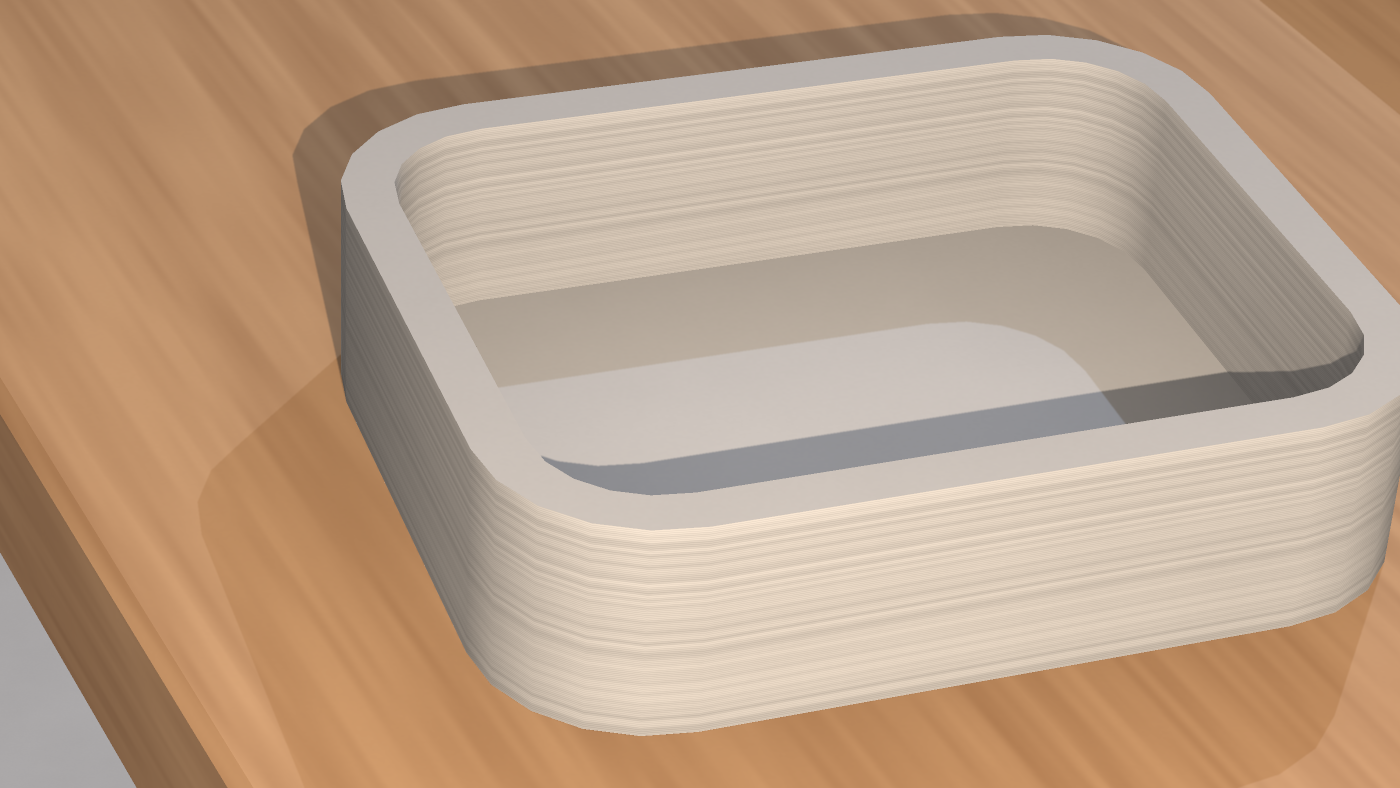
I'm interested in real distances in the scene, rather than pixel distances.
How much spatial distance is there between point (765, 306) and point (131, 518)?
0.099 metres

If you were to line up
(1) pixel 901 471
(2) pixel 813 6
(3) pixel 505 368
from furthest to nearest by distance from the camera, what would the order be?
(2) pixel 813 6
(3) pixel 505 368
(1) pixel 901 471

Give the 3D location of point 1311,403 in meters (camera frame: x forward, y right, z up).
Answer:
(0.495, 0.077, -0.001)

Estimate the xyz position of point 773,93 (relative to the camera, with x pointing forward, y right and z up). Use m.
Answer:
(0.555, 0.010, 0.042)

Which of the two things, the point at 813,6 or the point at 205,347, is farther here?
the point at 813,6

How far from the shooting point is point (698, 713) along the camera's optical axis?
0.482 m

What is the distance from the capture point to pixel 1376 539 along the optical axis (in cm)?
51.0

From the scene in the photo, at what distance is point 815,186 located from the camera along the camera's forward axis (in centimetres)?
56.6

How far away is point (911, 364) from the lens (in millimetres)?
549

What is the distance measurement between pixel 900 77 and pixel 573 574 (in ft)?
0.393

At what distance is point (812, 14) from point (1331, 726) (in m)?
0.191

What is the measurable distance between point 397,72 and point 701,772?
17.6cm

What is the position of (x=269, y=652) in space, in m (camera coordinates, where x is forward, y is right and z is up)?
(0.492, -0.054, -0.032)

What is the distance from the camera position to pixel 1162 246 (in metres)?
0.566

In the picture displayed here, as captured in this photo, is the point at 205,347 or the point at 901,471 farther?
the point at 205,347

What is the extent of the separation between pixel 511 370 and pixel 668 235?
3.5cm

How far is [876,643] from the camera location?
485 mm

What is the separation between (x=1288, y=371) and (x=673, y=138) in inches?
3.61

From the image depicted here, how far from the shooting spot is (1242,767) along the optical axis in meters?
0.483

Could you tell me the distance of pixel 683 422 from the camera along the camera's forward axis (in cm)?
53.4

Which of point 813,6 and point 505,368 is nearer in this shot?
point 505,368

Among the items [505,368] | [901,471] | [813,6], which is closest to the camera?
[901,471]

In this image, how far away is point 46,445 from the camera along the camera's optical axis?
0.527 meters
